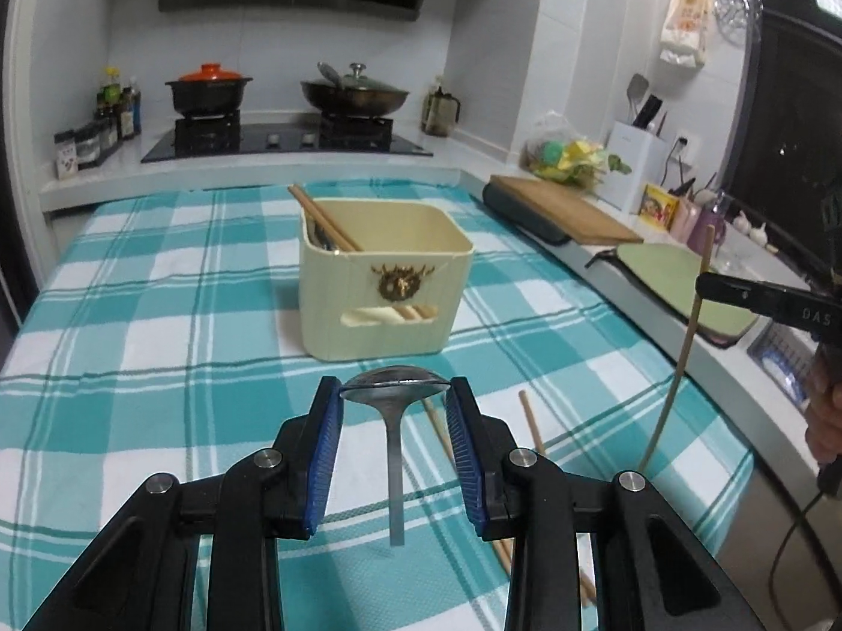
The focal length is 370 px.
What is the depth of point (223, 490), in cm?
6.7
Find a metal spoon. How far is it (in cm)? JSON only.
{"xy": [389, 390], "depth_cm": 12.3}
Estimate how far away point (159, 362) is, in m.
0.32
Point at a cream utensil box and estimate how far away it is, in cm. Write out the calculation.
Position in the image: (413, 257)
Opposite edges: (299, 278), (465, 283)
Apparent size = √((465 − 299)² + (283 − 278)²) = 166 px
Physical size ≈ 15.5 cm
Distance from the camera = focal length × physical size ÷ apparent size = 370 × 15.5 ÷ 166 = 34.5 cm
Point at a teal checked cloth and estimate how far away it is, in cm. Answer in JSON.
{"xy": [159, 352], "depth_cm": 32.6}
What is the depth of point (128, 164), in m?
0.66
